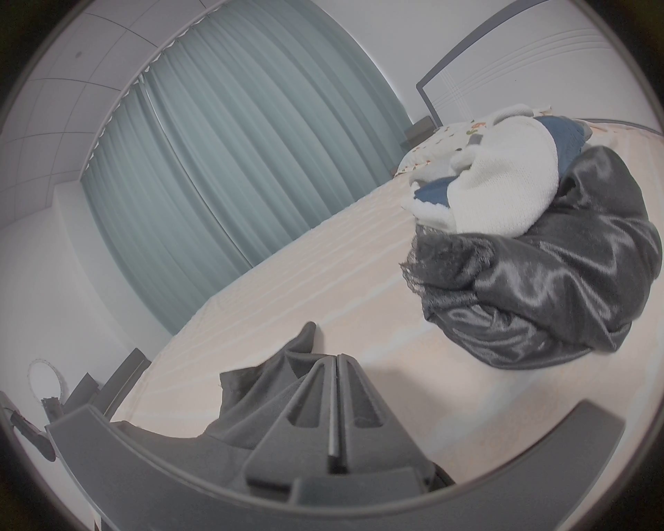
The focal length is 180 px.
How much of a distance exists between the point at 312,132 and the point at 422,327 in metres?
1.372

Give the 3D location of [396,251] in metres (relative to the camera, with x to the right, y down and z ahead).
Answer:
(0.095, -0.020, 0.253)

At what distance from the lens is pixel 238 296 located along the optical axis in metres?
0.628

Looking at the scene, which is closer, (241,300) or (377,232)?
(377,232)

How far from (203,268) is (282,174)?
3.446ft

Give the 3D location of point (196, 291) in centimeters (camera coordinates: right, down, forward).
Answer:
(-130.7, 25.4, 146.9)

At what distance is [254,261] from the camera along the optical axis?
1.377 m

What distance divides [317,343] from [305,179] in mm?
1233

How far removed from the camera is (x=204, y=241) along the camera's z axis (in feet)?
4.252

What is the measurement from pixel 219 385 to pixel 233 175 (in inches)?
53.82

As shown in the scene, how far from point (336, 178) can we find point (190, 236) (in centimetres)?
129.1

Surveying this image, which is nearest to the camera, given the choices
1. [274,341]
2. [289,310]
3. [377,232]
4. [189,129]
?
[274,341]

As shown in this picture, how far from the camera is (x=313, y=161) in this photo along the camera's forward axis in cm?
115.1

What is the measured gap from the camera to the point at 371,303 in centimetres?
19.3

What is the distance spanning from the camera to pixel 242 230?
1283 millimetres

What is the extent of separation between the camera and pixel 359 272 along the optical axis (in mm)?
266

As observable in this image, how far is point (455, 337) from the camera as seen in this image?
3.84 inches

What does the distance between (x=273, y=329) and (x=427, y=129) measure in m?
1.367

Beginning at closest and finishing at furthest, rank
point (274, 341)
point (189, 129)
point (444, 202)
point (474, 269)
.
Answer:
1. point (474, 269)
2. point (444, 202)
3. point (274, 341)
4. point (189, 129)

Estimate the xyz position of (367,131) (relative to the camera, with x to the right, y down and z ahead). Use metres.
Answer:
(0.266, -0.989, 1.123)

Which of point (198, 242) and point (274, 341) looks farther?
point (198, 242)

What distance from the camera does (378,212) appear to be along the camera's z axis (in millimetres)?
498

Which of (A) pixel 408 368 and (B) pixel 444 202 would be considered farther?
(B) pixel 444 202
